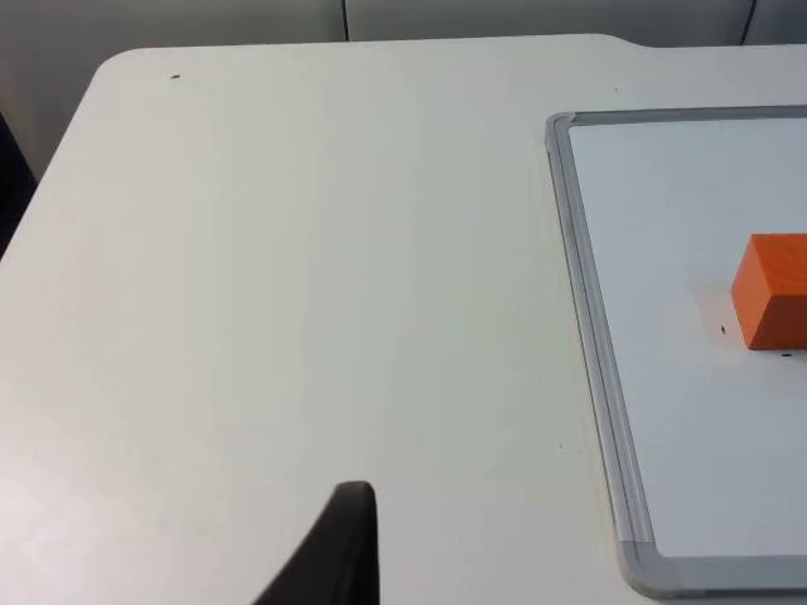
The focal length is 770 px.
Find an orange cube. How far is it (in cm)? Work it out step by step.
Location: (769, 290)
Endpoints: (769, 235), (769, 348)
Apparent size = 348 - 235 = 113 px
Physical size ≈ 6.8 cm
Depth = focal length × physical size / apparent size = 770 × 6.8 / 113 = 46.3 cm
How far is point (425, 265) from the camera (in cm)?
54.0
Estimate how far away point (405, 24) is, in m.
0.789
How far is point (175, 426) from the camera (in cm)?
45.6
